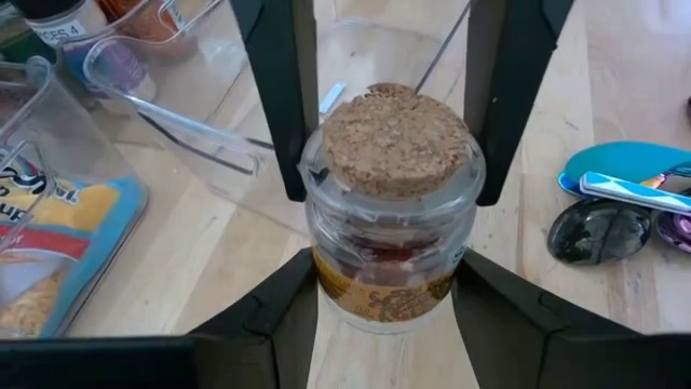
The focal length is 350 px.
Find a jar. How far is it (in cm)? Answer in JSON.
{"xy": [390, 227], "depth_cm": 6.4}
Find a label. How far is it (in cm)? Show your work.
Location: (387, 304)
Edges: (320, 280), (439, 300)
Span in the image = √((439 - 320)² + (300 - 280)²) = 121 px
Real span ≈ 3.0 cm
Distance from the camera = focal length × real span / span in the image = 350 × 3.0 / 121 = 8.7 cm
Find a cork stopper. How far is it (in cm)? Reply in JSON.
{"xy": [394, 142], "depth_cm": 6.6}
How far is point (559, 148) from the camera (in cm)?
24.5
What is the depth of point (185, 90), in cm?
33.3
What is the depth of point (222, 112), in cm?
31.0
